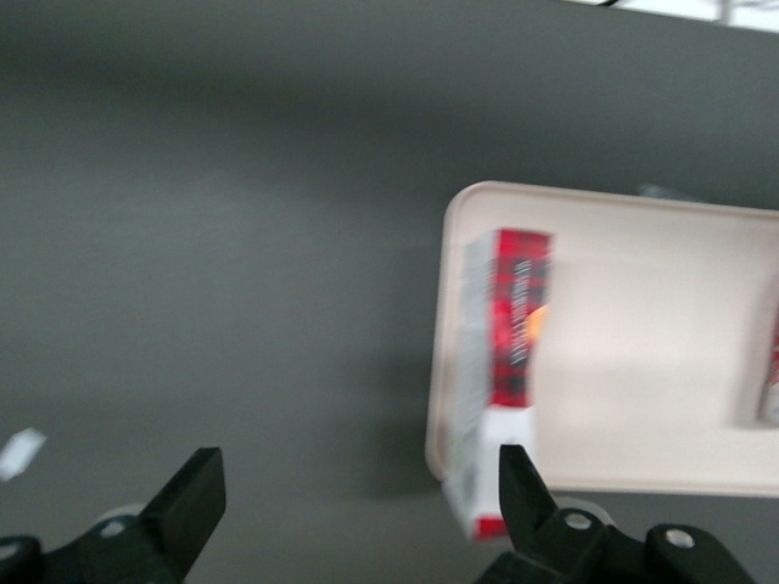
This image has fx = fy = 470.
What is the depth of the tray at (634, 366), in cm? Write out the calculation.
True size ≈ 27.1 cm
Edge pixels: (600, 490), (624, 196)
Size in pixels = √((624 − 600)² + (490 − 196)²) = 295 px
Depth = focal length × true size ÷ size in pixels = 470 × 27.1 ÷ 295 = 43.2 cm
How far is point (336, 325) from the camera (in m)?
0.41
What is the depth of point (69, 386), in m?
0.39
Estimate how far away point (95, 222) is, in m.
0.39
